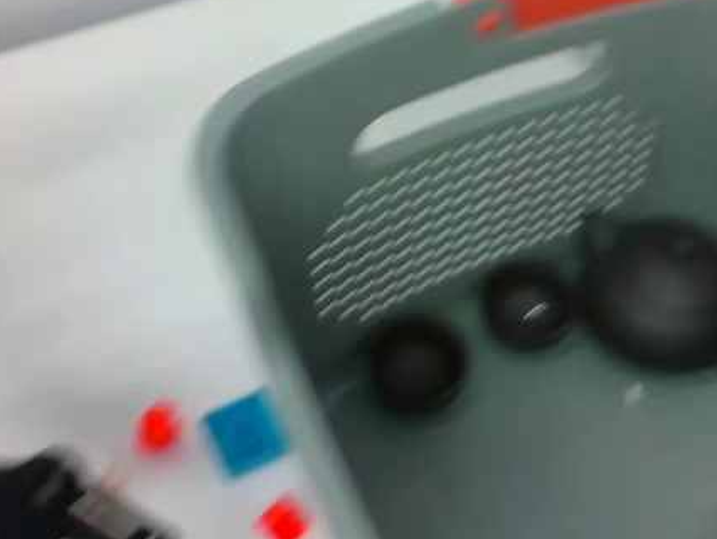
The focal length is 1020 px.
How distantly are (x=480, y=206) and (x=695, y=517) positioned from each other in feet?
0.539

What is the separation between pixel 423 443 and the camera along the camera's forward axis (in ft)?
1.532

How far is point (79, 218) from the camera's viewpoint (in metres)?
0.558

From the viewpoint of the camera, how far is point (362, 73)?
35.8cm

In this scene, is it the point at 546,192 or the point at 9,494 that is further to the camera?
the point at 546,192

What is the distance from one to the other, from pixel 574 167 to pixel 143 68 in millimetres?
290

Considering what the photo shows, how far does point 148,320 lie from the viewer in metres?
0.518

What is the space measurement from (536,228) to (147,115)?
0.248 m

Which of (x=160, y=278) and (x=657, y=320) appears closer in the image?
(x=657, y=320)

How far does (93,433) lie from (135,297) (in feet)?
0.244

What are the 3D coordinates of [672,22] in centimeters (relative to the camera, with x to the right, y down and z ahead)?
(12.7, -10.0, 40.4)

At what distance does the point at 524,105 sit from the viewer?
16.39 inches

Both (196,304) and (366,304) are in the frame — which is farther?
(196,304)

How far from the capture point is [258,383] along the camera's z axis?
0.494 meters

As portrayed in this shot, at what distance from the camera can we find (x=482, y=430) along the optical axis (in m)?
0.469

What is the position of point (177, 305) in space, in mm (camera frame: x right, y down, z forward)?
(-90, 18, 522)

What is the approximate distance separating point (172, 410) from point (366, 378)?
0.091 m

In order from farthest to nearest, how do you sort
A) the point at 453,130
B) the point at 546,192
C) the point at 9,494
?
the point at 546,192, the point at 453,130, the point at 9,494

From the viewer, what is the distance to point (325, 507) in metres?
0.292

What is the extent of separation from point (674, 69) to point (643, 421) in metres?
0.161

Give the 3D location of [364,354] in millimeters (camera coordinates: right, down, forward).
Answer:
(3, 40, 484)

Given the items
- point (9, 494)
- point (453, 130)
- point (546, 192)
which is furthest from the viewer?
point (546, 192)

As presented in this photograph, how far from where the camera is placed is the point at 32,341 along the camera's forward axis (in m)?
0.516
